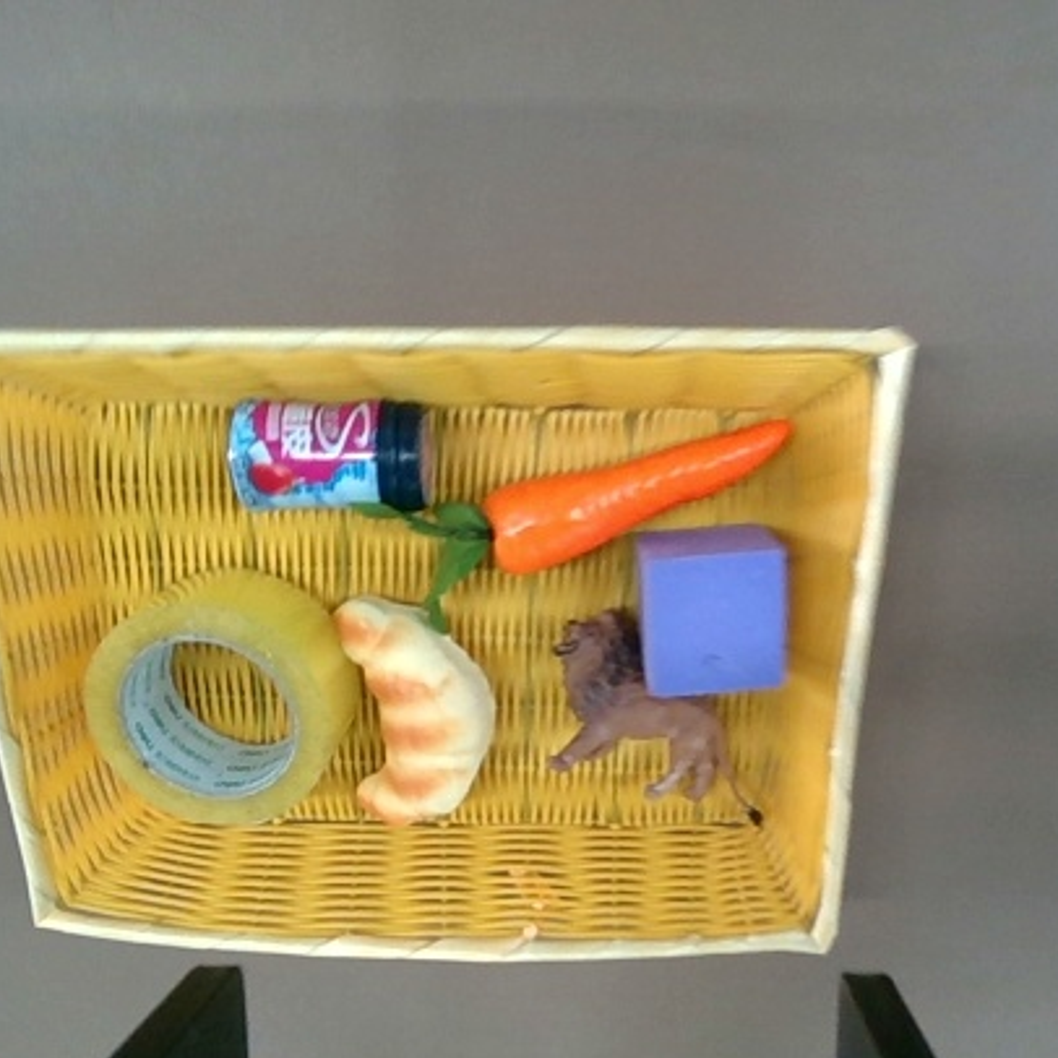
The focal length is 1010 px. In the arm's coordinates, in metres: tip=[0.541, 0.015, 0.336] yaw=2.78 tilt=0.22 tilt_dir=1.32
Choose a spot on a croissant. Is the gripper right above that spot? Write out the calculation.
Croissant: pixel (431, 689)
Going straight down, the gripper lands at: (568, 542)
Error right in the picture ≈ -0.064 m
Error up in the picture ≈ -0.066 m
Picture right, in the arm's axes = (cos(yaw), sin(yaw)) = (cos(2.78), sin(2.78)) = (-0.935, 0.354)
Picture up, in the arm's axes = (-sin(yaw), cos(yaw)) = (-0.354, -0.935)
Move = error right × picture right + error up × picture up = -0.064 × (-0.935, 0.354) + (-0.066) × (-0.354, -0.935) = (0.083, 0.039) m
Goal = tip + move = (0.541, 0.015) + (0.083, 0.039) = (0.624, 0.054) m
Length of the move = √(0.083² + 0.039²) = 0.092 m
Lined up (within 0.02 m)? 0.092 ≥ 0.02, so no
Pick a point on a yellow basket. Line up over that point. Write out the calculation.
Yellow basket: pixel (71, 444)
Going straight down, the gripper lands at: (568, 542)
Error right in the picture ≈ -0.224 m
Error up in the picture ≈ 0.042 m
Picture right, in the arm's axes = (cos(yaw), sin(yaw)) = (cos(2.78), sin(2.78)) = (-0.935, 0.354)
Picture up, in the arm's axes = (-sin(yaw), cos(yaw)) = (-0.354, -0.935)
Move = error right × picture right + error up × picture up = -0.224 × (-0.935, 0.354) + 0.042 × (-0.354, -0.935) = (0.195, -0.119) m
Goal = tip + move = (0.541, 0.015) + (0.195, -0.119) = (0.736, -0.104) m
Length of the move = √(0.195² + (-0.119)²) = 0.228 m
Already lined up (within 0.02 m)? 0.228 ≥ 0.02, so no
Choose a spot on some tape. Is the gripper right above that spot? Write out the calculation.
Tape: pixel (191, 770)
Going straight down, the gripper lands at: (568, 542)
Error right in the picture ≈ -0.180 m
Error up in the picture ≈ -0.106 m
Picture right, in the arm's axes = (cos(yaw), sin(yaw)) = (cos(2.78), sin(2.78)) = (-0.935, 0.354)
Picture up, in the arm's axes = (-sin(yaw), cos(yaw)) = (-0.354, -0.935)
Move = error right × picture right + error up × picture up = -0.180 × (-0.935, 0.354) + (-0.106) × (-0.354, -0.935) = (0.206, 0.035) m
Goal = tip + move = (0.541, 0.015) + (0.206, 0.035) = (0.747, 0.050) m
Length of the move = √(0.206² + 0.035²) = 0.209 m
Lined up (within 0.02 m)? 0.209 ≥ 0.02, so no
